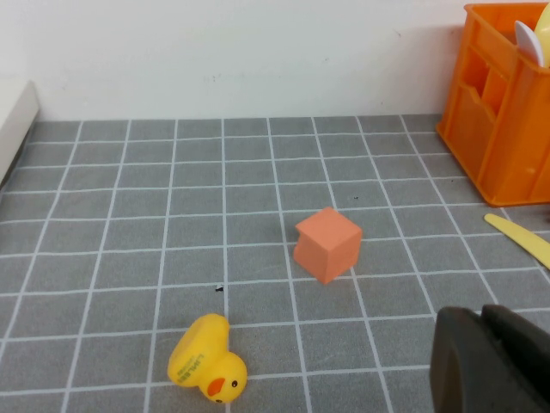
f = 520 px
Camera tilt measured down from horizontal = 39 deg
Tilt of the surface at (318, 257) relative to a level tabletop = 89 deg
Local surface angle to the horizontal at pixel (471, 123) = 88 deg
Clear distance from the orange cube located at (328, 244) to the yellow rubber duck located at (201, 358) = 9.2 centimetres
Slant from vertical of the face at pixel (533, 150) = 2 deg
